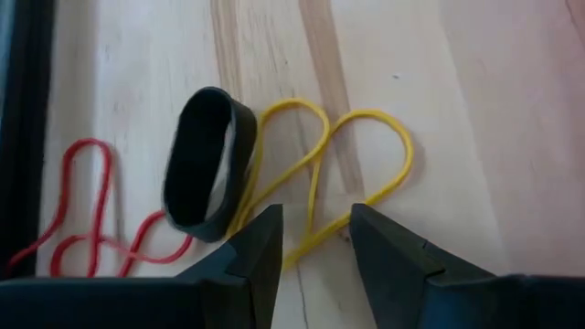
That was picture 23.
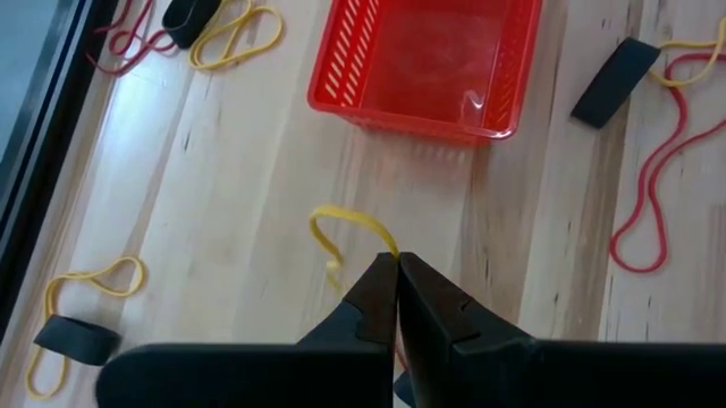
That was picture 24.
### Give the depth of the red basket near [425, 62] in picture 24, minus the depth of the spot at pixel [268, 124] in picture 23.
134 mm

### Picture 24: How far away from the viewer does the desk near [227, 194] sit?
268 mm

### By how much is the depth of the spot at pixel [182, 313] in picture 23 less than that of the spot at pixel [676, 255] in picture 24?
173 mm

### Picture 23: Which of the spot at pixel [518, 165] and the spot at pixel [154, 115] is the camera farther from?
the spot at pixel [154, 115]

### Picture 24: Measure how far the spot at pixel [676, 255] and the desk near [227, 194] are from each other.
288 mm

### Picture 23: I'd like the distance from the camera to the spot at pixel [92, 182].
126 mm

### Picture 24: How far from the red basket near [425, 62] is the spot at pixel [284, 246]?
160 mm

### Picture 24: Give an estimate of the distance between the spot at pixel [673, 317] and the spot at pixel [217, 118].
323 mm

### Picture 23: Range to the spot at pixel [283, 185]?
114 mm

